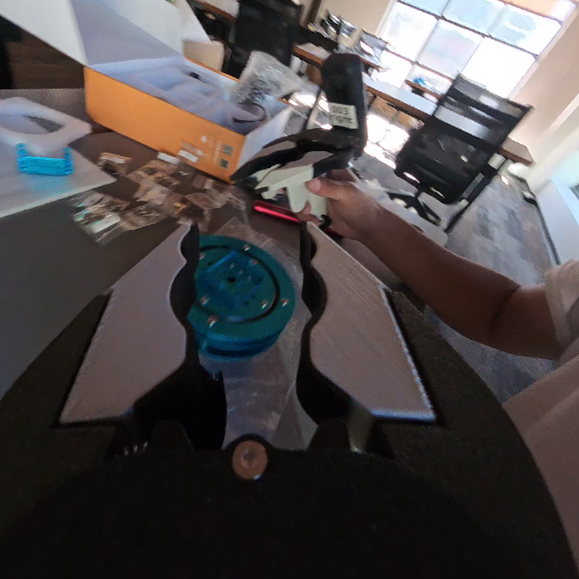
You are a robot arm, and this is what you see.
the surface at (227,65) z-depth: 216 cm
the surface at (432,91) z-depth: 336 cm
the surface at (545,89) z-depth: 485 cm
the surface at (567,2) z-depth: 432 cm
the surface at (2,157) z-depth: 35 cm
the surface at (217,266) z-depth: 28 cm
the surface at (71,416) camera distance: 6 cm
